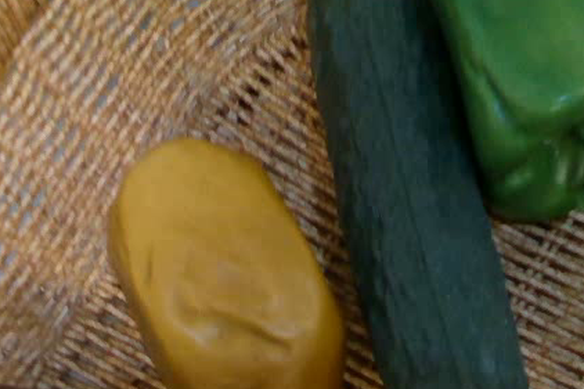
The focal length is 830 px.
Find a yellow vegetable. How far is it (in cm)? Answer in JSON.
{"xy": [224, 283], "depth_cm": 20.9}
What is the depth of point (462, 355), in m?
0.198
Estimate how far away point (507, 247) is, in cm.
25.9
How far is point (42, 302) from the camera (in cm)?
26.4
